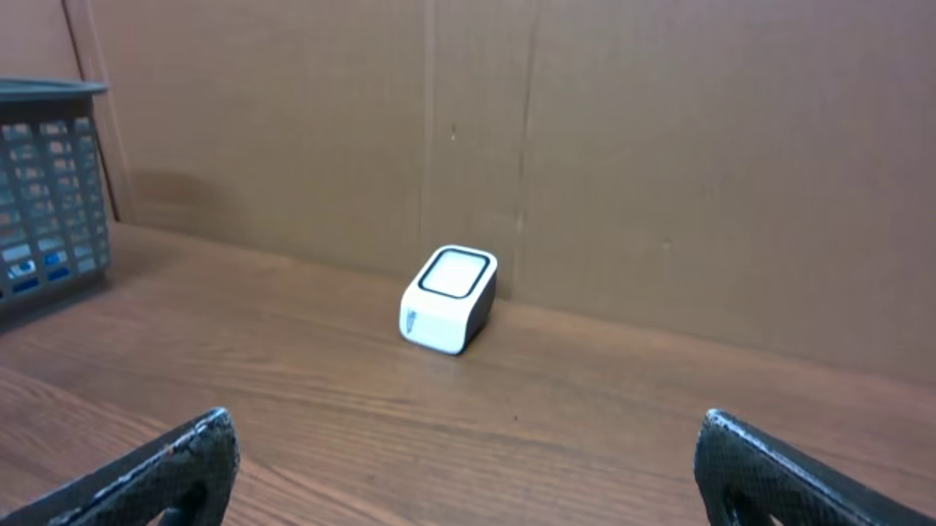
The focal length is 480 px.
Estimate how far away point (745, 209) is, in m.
0.56
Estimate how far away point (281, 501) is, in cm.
37.5
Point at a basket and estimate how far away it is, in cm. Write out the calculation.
Pixel: (53, 219)
Edges: (54, 82), (54, 295)
Apparent span = 295 − 82 = 213 px
Physical span ≈ 26.8 cm
Depth = focal length × physical span / apparent span = 480 × 26.8 / 213 = 60.4 cm
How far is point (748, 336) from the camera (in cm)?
60.3
